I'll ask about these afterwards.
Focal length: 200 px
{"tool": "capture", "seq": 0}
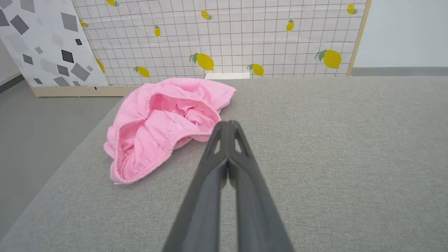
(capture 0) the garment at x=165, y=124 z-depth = 0.29m
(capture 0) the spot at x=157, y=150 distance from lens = 0.28m
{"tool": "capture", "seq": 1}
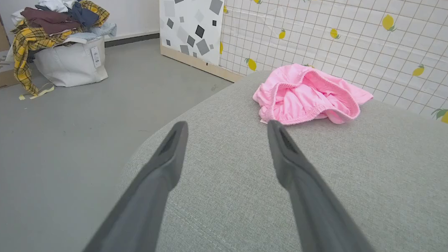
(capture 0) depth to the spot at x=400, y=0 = 0.85m
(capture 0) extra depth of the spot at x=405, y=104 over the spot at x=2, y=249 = 0.12m
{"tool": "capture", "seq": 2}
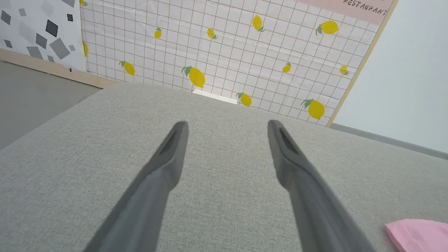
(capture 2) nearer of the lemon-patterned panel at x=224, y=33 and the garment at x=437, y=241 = The garment
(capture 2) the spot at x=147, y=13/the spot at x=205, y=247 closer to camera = The spot at x=205, y=247
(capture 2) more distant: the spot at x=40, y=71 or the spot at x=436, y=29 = The spot at x=40, y=71
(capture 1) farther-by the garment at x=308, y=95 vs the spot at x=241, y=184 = 0.10m
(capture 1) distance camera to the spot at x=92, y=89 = 1.11m
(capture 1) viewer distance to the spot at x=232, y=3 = 1.05m
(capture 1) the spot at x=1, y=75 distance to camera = 1.00m
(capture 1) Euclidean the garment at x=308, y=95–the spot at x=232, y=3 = 0.92m
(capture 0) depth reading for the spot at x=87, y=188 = 0.28m
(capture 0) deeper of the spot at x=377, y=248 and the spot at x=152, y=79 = The spot at x=152, y=79
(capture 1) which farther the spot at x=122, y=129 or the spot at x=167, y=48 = The spot at x=167, y=48
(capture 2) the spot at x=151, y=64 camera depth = 0.93m
